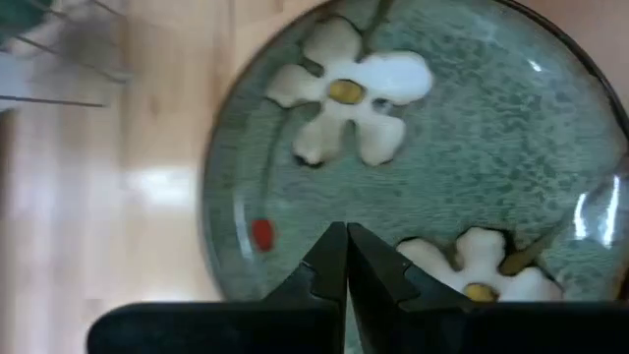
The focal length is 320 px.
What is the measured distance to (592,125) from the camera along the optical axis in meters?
0.130

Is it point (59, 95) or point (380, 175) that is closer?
point (380, 175)

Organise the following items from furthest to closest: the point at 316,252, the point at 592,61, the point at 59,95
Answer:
1. the point at 59,95
2. the point at 592,61
3. the point at 316,252

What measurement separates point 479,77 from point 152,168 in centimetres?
24.5

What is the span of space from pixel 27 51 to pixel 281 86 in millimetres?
364

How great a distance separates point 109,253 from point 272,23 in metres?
0.242

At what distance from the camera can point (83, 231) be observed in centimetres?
30.2

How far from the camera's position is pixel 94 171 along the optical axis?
0.298m

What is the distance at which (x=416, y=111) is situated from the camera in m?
0.165

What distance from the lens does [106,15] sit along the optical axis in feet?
0.986

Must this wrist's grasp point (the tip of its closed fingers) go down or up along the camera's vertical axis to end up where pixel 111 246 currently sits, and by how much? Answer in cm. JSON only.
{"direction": "down", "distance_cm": 4.0}

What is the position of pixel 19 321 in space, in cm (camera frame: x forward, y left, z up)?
(34.4, 32.4, -15.3)

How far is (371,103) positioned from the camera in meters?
0.174

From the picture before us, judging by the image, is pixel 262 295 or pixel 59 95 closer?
pixel 262 295

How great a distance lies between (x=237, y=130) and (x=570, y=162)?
177 millimetres

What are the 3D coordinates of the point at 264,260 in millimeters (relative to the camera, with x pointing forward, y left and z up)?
(202, 33, -51)

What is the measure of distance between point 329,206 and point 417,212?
0.159 ft

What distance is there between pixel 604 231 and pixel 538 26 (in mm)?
91

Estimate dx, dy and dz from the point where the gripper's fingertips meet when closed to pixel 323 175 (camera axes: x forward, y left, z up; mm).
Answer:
(75, 6, 22)

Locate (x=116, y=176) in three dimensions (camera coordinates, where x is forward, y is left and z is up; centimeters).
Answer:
(28.4, 18.1, 0.3)

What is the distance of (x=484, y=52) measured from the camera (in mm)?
147

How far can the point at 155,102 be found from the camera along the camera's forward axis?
26.6 cm

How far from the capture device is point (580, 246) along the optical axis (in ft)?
0.432

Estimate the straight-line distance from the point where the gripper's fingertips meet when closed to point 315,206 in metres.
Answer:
0.079

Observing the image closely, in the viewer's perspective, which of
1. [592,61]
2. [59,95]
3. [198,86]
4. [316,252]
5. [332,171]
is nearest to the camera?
[316,252]

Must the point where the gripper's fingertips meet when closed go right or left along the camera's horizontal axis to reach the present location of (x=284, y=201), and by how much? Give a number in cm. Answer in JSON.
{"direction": "left", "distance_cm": 3.0}
